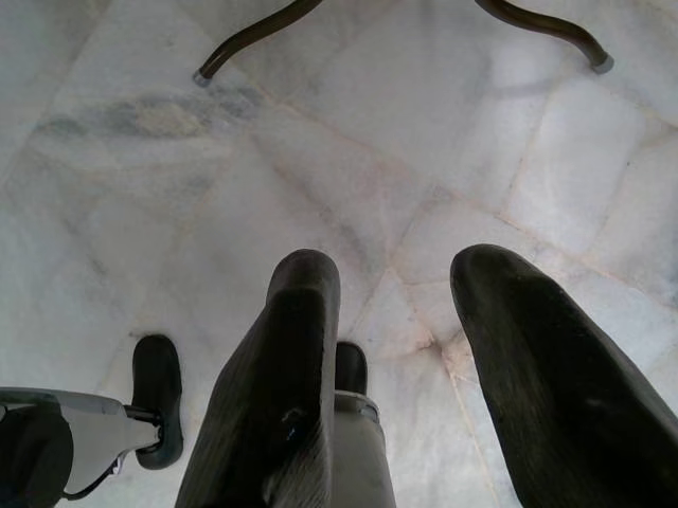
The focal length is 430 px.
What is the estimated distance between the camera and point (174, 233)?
0.672 m

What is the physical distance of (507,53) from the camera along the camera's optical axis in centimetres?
66.4

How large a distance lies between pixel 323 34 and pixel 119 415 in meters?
0.609

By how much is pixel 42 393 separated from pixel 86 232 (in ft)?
1.296

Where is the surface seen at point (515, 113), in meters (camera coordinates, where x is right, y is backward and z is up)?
(0.271, -0.657, 0.210)

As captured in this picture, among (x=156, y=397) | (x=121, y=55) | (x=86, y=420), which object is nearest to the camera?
(x=86, y=420)

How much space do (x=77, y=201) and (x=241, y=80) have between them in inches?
12.88

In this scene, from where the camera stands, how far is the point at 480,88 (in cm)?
66.3

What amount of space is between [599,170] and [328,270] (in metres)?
0.685

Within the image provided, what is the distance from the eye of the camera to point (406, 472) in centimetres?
62.3

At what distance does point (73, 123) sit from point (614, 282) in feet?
2.901

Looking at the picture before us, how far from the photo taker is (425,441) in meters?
0.624

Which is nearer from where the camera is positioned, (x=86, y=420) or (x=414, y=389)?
(x=86, y=420)

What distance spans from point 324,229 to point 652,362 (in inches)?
20.31

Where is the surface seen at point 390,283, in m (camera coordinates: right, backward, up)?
(0.077, -0.648, -0.050)

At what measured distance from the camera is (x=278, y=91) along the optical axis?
2.232ft

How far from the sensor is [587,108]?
2.136 ft

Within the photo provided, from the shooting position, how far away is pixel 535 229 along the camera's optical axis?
25.31 inches

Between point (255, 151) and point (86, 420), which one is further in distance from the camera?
point (255, 151)

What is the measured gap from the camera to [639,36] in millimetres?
653

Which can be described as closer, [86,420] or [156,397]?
[86,420]

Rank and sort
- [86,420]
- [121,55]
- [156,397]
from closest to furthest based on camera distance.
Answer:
[86,420] < [156,397] < [121,55]

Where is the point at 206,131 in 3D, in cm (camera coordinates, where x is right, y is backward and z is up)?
(-21.3, -68.2, 18.9)
